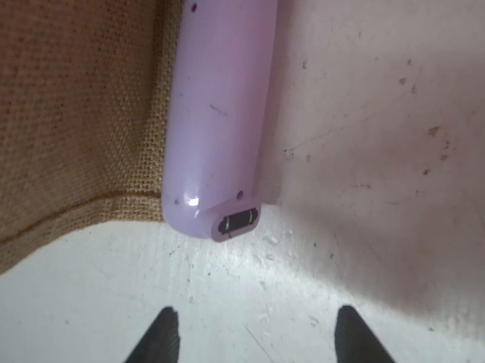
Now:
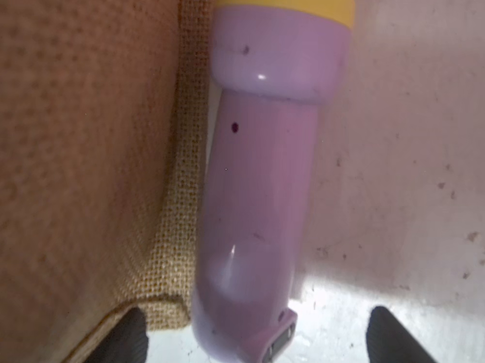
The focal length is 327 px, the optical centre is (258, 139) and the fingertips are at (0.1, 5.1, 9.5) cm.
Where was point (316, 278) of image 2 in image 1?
[282, 179]
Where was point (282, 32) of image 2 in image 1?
out of view
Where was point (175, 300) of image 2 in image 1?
[159, 196]
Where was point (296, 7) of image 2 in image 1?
out of view
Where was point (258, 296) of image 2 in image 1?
[216, 169]
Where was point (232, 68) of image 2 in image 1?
out of view
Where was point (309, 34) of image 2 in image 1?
out of view
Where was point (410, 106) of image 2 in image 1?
[372, 3]
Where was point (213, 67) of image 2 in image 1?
out of view
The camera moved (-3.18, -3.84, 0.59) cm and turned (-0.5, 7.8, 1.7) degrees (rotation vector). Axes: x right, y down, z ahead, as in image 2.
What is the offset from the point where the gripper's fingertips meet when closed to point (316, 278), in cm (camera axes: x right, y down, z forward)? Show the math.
In image 1: (282, 179)
Lens distortion: small
With the camera's turn undone = (282, 179) rotated by (0.5, -7.8, -1.7) degrees = (239, 176)
Parallax in y = 176 - 278 = -102 px
Pixels from centre = 176 - 139 = 37 px
Depth = (focal length * move down - pixels from centre * move ahead) / parallax = (327 * (-3.84) - 37 * 0.59) / (-102) = (-1255.68 - 21.83) / (-102) = -1277.51 / (-102) = 12.5 cm
Right of the camera ~ 2.2 cm
Down from the camera ~ 5.0 cm
Offset = (right, down, depth) - fingertips = (2.2, 5.0, 12.5) - (0.1, 5.1, 9.5) = (2.1, -0.1, 3.0) cm
Between the fingers? no
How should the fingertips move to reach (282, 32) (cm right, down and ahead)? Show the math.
In image 1: out of view, so can't triangulate
Depth ~ 8.9 cm
Right of the camera ~ 0.7 cm
Down from the camera ~ -2.7 cm
Offset = (right, down, depth) - fingertips = (0.7, -2.7, 8.9) - (0.1, 5.1, 9.5) = (0.6, -7.8, -0.6) cm
Between the fingers? no
